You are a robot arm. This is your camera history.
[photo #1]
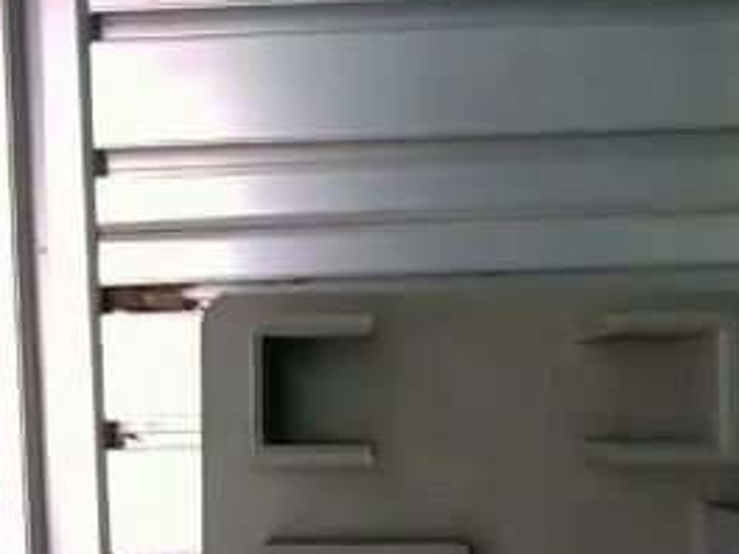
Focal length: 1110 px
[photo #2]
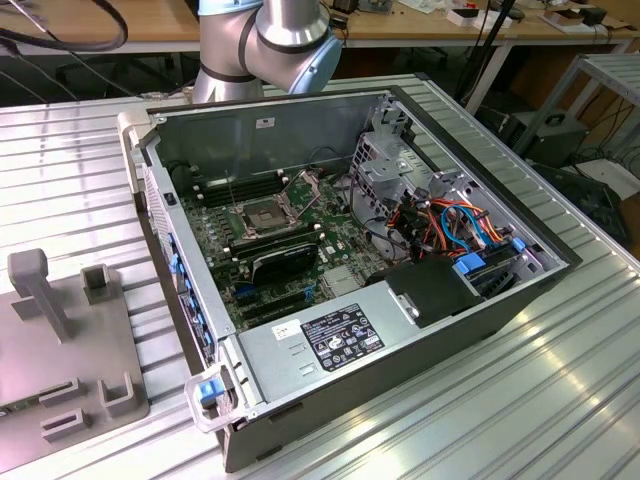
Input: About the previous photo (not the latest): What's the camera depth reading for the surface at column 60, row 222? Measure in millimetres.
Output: approx. 325 mm
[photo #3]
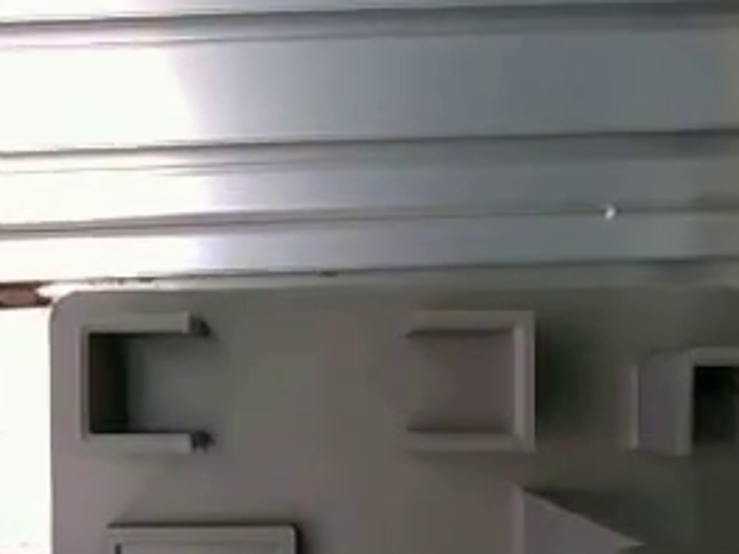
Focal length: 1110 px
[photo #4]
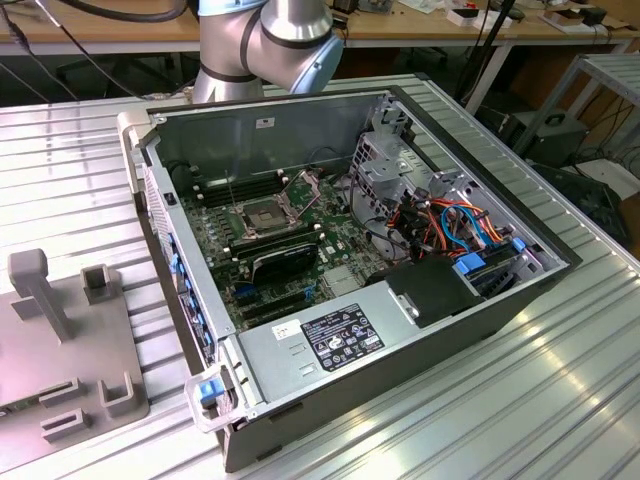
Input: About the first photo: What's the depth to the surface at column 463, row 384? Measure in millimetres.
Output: approx. 319 mm
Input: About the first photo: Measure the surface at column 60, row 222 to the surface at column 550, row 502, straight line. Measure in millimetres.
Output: approx. 164 mm
